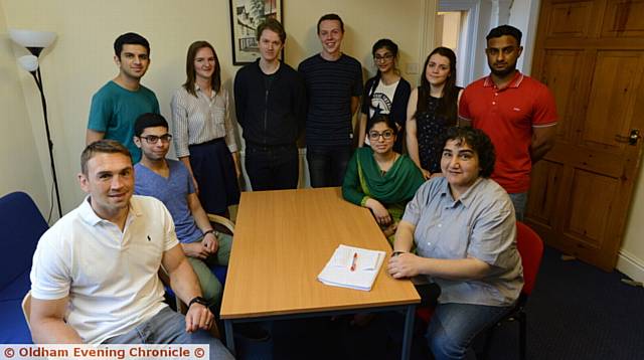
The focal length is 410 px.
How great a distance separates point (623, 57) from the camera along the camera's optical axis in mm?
2660

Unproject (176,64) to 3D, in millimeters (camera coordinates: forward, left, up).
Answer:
(3066, 1088, 862)

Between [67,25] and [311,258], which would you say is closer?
[311,258]

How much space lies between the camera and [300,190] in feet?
8.45

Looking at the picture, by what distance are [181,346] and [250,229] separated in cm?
62

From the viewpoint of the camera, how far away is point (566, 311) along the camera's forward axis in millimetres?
2516

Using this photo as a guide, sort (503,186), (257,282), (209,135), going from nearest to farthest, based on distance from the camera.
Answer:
(257,282) < (503,186) < (209,135)

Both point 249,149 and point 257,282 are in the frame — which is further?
point 249,149

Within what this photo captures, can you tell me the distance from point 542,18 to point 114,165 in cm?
319

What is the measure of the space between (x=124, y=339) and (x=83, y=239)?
40 centimetres

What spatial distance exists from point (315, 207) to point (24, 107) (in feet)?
7.51

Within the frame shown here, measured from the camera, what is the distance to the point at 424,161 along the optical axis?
2578 mm

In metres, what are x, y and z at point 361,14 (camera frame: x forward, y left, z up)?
(3.21, -0.31, 1.29)

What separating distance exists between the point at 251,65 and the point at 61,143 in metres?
1.59

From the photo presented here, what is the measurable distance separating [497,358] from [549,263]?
1.27 m

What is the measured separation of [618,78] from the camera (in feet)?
8.86

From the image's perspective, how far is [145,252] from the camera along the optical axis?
1.58 m

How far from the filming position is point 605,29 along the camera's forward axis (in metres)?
2.75

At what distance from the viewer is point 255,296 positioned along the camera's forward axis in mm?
1473

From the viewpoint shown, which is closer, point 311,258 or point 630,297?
point 311,258

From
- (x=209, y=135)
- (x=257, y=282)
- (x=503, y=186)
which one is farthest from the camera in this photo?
(x=209, y=135)

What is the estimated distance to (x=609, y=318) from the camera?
2.45 metres

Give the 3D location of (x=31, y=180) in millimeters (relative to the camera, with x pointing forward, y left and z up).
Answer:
(2961, 2097, -4)
